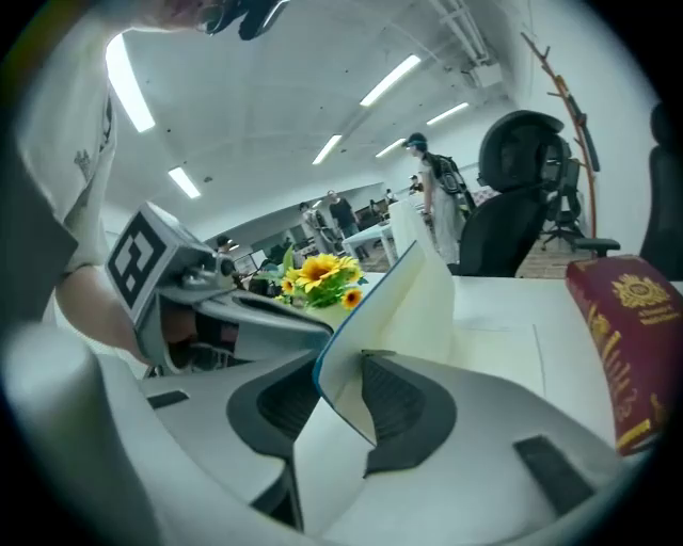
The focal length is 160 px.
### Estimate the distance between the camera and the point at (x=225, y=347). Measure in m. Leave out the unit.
0.09

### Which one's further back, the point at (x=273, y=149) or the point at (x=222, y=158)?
point at (x=273, y=149)

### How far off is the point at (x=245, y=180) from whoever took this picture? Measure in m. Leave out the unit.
3.73

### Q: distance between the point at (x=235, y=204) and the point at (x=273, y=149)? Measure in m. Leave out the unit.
1.84

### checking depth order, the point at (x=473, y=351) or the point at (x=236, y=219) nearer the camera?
point at (x=473, y=351)

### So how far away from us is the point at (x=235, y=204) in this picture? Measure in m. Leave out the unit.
3.74

